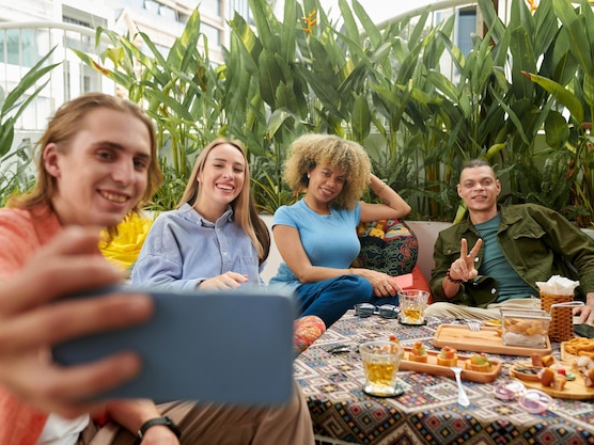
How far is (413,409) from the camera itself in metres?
1.23

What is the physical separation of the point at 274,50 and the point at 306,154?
1.02 m

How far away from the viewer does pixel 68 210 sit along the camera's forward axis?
0.85 meters

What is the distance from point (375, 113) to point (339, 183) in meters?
1.00

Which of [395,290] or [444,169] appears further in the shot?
[444,169]

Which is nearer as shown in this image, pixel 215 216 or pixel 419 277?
pixel 215 216

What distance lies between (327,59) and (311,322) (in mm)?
1883

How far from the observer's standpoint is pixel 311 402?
1303 mm

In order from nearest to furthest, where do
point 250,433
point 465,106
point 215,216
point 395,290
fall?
point 250,433 → point 215,216 → point 395,290 → point 465,106

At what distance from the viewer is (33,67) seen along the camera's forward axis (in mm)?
3824

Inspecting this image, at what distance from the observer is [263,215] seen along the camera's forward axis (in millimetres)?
3712

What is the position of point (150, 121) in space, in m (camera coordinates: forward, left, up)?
(0.88, 0.21, 0.15)

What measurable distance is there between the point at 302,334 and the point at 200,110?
2.24m

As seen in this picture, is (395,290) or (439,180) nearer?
(395,290)

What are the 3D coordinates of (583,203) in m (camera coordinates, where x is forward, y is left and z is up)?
(3.22, -1.53, 0.10)

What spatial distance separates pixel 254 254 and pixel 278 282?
2.48 feet

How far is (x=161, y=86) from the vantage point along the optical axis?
13.2 ft

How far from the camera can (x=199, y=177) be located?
7.45ft

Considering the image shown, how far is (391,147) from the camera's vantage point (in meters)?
3.57

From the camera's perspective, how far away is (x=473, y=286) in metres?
2.79

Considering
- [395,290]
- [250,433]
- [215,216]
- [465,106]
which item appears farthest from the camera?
[465,106]

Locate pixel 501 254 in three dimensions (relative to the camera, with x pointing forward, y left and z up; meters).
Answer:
(2.83, -0.96, -0.15)

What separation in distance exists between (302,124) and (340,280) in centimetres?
130
